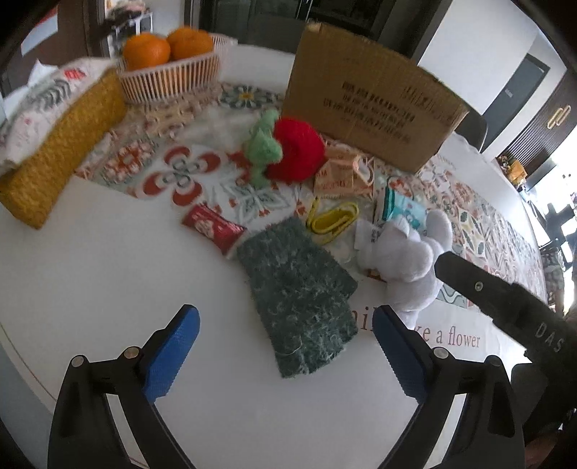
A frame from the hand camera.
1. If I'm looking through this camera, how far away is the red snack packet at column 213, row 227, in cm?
I'd estimate 19.1 cm.
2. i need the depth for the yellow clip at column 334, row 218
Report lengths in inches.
Estimated at 8.5 in.
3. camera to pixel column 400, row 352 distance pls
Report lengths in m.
Roughly 0.076 m.
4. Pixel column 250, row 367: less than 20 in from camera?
yes
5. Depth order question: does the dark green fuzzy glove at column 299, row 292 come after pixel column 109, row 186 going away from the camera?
no
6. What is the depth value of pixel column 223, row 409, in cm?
It's 14.5 cm away.
